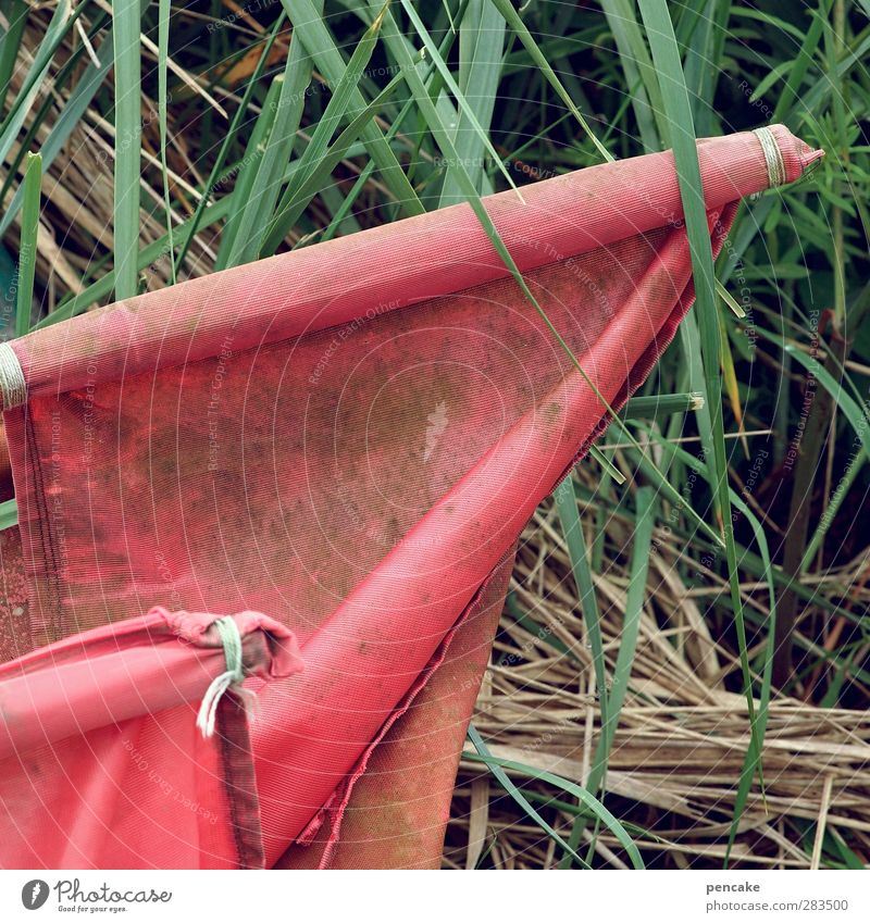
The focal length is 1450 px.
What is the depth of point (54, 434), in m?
0.96
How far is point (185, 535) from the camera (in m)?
1.01
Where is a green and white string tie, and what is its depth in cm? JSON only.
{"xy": [225, 677], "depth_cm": 85.3}
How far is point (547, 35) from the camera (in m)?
1.27
